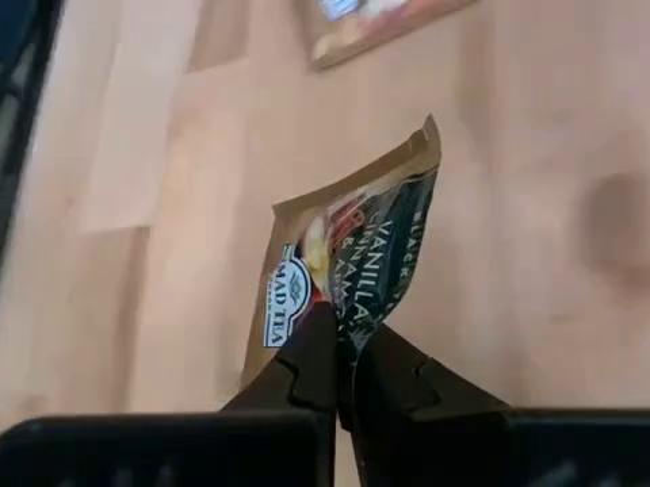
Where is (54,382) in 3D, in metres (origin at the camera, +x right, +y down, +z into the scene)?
(-0.109, 0.056, 0.171)

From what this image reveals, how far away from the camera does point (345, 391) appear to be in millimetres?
88

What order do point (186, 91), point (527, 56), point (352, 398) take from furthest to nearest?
point (186, 91) → point (527, 56) → point (352, 398)

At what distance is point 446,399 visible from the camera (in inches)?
2.44

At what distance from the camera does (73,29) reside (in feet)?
0.788

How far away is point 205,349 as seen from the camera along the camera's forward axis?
5.86 inches

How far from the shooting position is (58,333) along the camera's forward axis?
6.99 inches

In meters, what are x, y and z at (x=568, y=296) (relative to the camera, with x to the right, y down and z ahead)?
(0.061, 0.014, 0.114)

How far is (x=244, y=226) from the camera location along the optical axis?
156 mm

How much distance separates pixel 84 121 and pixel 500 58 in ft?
0.618

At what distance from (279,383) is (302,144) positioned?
108 millimetres

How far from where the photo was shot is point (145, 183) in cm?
18.2

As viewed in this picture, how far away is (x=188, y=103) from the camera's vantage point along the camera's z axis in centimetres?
18.6

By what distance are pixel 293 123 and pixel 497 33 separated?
0.239 ft

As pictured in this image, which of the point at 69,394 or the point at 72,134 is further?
the point at 72,134

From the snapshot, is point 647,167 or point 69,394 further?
point 69,394

